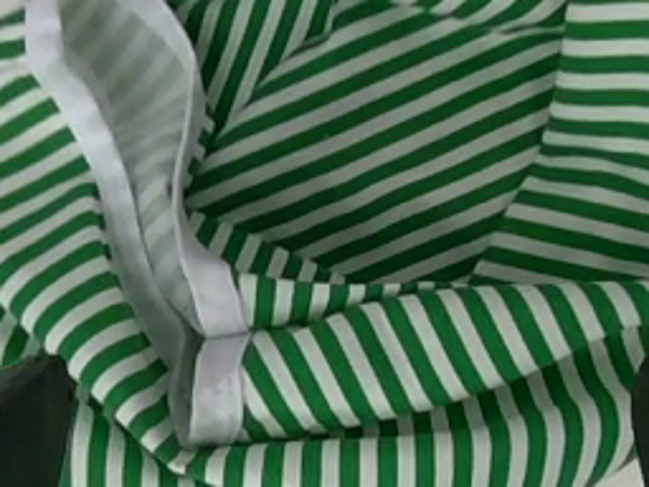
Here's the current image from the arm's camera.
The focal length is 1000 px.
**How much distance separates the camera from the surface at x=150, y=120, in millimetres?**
298

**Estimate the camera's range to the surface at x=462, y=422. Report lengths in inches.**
10.8

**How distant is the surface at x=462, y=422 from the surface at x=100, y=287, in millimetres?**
107

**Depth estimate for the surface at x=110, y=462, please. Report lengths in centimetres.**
27.1

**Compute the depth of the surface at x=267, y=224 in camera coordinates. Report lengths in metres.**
0.315

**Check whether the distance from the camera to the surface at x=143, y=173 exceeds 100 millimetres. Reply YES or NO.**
YES.

